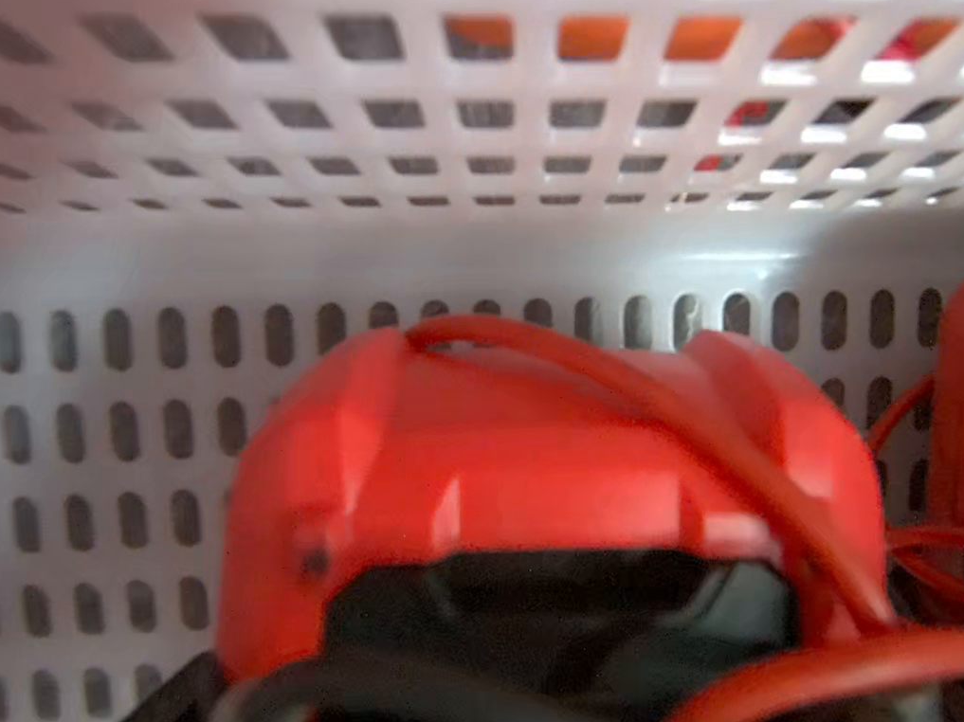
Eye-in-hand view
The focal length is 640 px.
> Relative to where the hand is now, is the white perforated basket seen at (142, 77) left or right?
left
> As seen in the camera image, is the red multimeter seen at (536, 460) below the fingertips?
no
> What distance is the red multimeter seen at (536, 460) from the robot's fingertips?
4.7 centimeters
